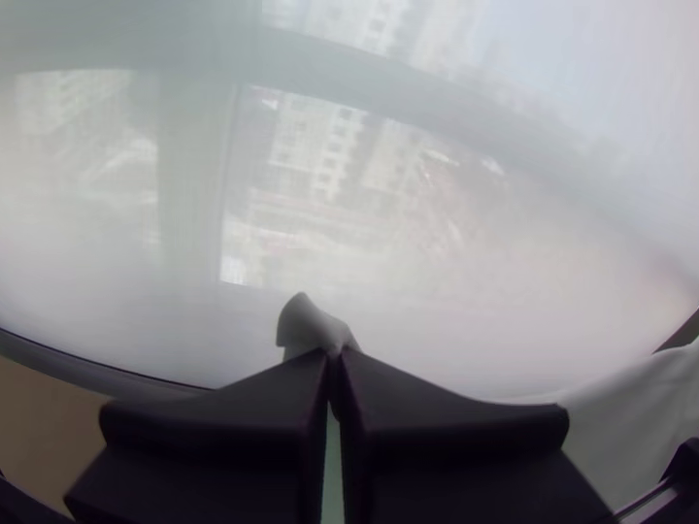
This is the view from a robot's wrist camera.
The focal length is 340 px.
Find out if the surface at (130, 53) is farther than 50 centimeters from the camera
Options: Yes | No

No

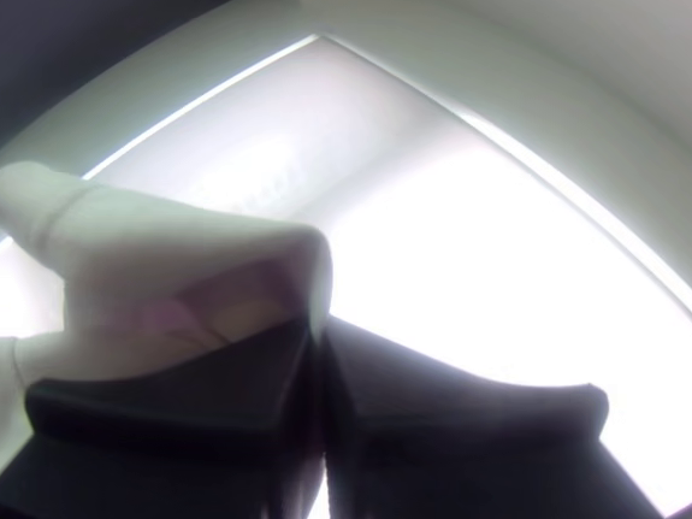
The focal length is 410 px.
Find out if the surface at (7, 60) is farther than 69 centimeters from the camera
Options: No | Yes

Yes

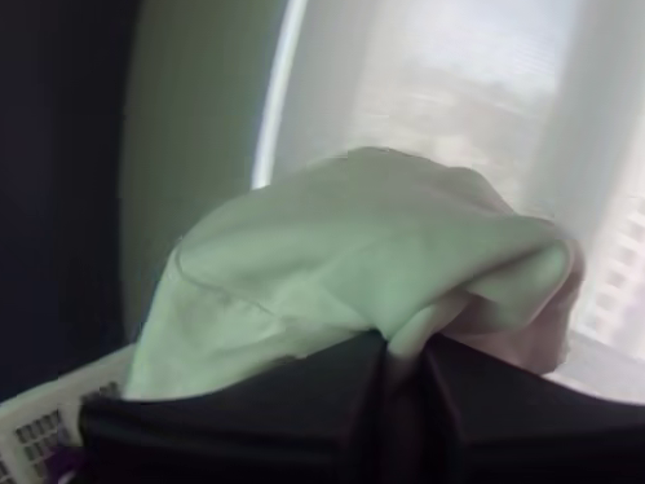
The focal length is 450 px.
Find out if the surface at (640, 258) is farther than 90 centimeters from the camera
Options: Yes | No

No

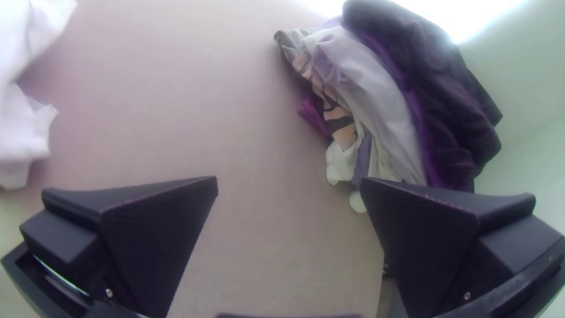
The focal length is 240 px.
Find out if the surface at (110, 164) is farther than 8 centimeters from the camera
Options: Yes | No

Yes

